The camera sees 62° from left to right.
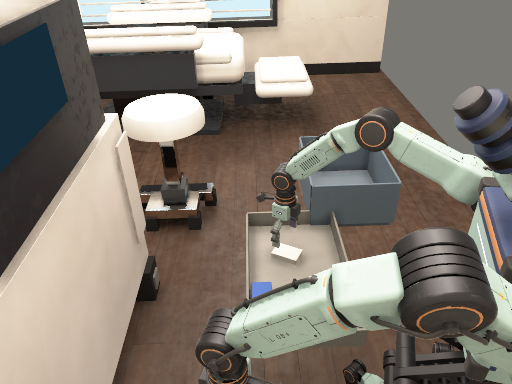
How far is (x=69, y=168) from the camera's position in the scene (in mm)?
1149

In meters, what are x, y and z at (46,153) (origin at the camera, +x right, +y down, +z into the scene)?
(-0.505, -0.093, 1.024)

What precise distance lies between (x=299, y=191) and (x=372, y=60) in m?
2.606

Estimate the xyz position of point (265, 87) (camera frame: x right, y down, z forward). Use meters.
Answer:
(0.074, -0.819, 3.327)

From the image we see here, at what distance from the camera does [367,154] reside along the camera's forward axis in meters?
1.842

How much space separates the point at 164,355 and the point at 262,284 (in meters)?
0.773

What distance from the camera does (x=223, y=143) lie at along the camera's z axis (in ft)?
11.151

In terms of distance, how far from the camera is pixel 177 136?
215.0 cm

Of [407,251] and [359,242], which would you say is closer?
[407,251]

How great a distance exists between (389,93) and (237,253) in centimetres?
274.0

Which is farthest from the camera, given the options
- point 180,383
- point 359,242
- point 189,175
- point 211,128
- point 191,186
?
point 211,128

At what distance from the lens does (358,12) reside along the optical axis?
442.3 cm

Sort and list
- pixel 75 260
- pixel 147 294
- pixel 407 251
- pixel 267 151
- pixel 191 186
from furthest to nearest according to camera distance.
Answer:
pixel 267 151, pixel 191 186, pixel 147 294, pixel 75 260, pixel 407 251

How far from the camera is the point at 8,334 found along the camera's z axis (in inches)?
34.37

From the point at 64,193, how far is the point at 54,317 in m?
0.326

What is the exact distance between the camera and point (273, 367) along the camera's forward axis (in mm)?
1707

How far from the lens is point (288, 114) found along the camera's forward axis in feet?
12.642

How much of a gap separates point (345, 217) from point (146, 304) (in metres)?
1.056

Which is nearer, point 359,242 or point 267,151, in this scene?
point 359,242

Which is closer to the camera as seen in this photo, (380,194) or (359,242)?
(380,194)

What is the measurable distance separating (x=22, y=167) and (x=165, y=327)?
117.7 cm

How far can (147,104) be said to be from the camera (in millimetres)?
2303

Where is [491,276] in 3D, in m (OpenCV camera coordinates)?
(0.274, 0.098, 0.494)
